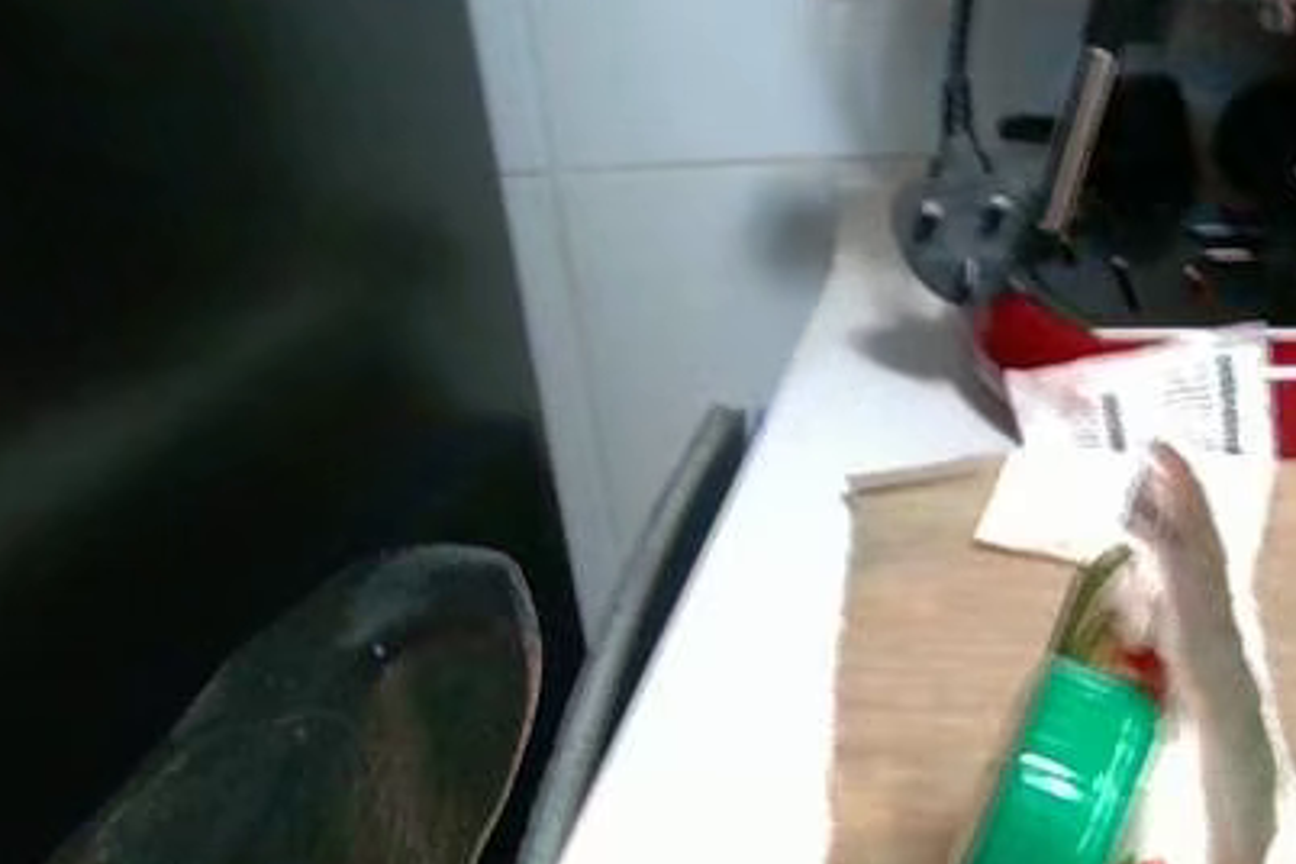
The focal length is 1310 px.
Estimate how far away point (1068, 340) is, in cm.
40.5
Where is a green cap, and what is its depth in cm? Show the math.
Location: (1046, 846)
Edge pixels: (999, 771), (1123, 825)
Apparent span = √((1123 − 999)² + (825 − 771)²) = 135 px
True span ≈ 1.5 cm
Depth = focal length × true span ÷ apparent span = 1310 × 1.5 ÷ 135 = 14.6 cm
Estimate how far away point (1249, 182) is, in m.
0.48
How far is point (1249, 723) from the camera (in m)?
0.14
